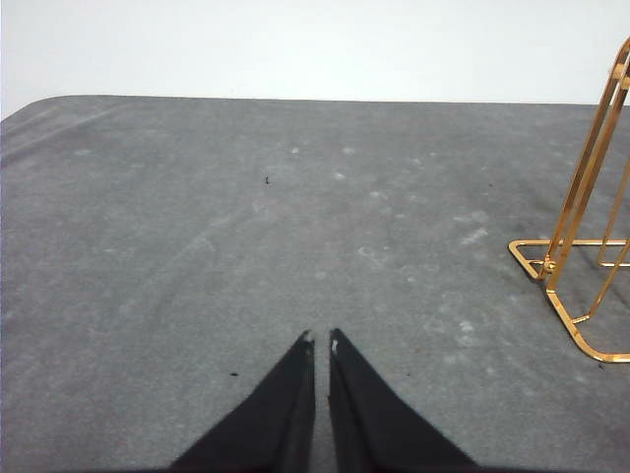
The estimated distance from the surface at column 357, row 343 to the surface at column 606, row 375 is 0.148 m.
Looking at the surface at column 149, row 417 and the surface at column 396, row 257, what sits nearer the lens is the surface at column 149, row 417.
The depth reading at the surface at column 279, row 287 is 0.323 m.
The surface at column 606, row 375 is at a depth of 0.266 m.
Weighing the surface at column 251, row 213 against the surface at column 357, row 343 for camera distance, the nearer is the surface at column 357, row 343.
